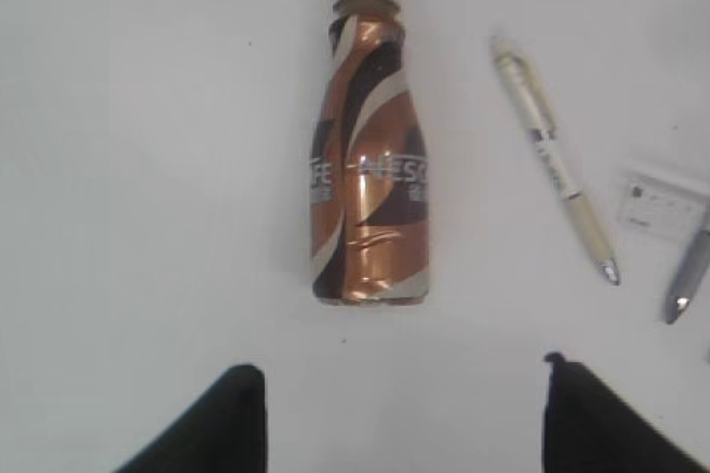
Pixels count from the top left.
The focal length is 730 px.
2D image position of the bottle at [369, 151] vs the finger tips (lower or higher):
higher
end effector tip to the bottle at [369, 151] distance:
8.6 inches
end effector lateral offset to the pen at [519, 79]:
2.4 inches to the right
